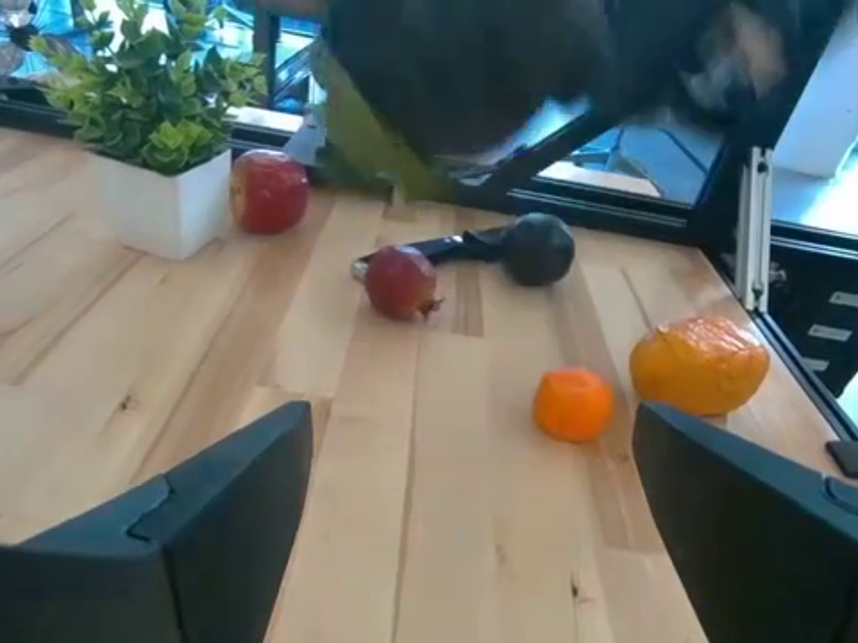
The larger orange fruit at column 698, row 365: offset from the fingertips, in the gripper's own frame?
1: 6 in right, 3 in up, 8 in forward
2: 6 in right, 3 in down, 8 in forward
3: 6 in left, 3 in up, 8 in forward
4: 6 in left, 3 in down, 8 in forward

2

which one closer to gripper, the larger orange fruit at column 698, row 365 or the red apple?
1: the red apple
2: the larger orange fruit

2

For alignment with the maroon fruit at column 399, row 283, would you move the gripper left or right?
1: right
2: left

2

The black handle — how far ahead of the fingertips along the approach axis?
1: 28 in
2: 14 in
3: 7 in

2

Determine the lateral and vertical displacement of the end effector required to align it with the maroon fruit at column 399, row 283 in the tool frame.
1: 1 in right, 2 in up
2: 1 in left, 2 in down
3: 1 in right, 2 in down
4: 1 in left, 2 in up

2

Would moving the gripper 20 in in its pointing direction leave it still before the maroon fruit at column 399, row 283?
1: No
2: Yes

1

